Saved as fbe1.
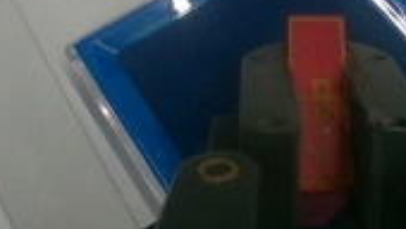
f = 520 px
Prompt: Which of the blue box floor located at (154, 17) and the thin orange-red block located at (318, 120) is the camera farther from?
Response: The blue box floor, by depth.

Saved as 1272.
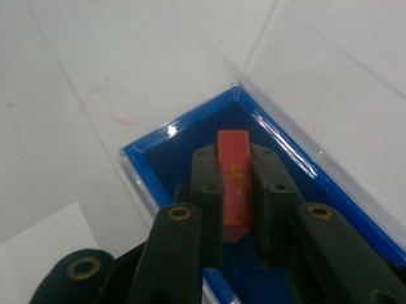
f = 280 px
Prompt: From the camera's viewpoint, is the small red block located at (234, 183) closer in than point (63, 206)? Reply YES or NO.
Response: YES

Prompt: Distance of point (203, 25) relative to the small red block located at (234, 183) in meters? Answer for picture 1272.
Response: Close to 0.181 meters.

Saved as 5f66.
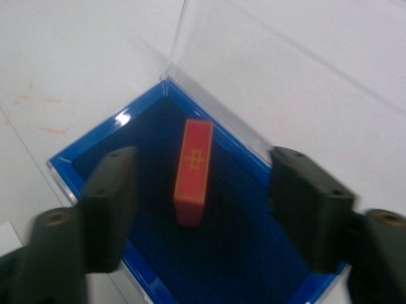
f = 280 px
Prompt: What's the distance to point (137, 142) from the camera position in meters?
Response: It's about 0.147 meters away.

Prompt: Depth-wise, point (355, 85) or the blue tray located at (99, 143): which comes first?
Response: The blue tray located at (99, 143), it seems.

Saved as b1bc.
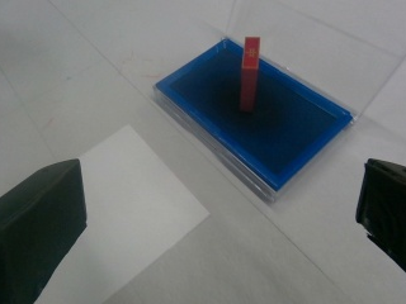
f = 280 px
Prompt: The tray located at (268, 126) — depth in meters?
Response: It's about 0.201 meters away.

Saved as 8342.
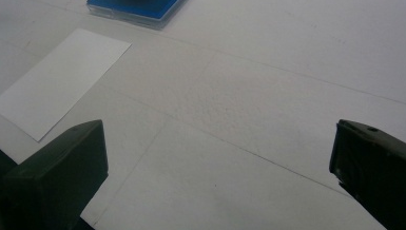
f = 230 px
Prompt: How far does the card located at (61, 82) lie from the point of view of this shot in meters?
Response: 0.263 meters or so.

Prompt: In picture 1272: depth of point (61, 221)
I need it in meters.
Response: About 0.156 meters from the camera.

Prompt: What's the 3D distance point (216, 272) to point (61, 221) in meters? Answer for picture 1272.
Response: Roughly 0.091 meters in a straight line.

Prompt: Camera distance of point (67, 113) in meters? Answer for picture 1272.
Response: 0.191 meters from the camera.

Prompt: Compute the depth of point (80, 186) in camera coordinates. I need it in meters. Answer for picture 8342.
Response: Approximately 0.072 meters.

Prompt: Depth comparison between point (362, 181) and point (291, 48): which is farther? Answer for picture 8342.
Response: Point (291, 48) is farther.

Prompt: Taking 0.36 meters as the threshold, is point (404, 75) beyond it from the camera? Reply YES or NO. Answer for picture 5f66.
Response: NO

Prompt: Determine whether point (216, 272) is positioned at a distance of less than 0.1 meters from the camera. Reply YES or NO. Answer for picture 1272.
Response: NO

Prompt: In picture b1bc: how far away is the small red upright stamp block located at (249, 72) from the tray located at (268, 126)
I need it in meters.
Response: My estimate is 0.044 meters.

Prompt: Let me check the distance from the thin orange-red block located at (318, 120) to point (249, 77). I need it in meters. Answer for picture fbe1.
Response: Roughly 0.015 meters.

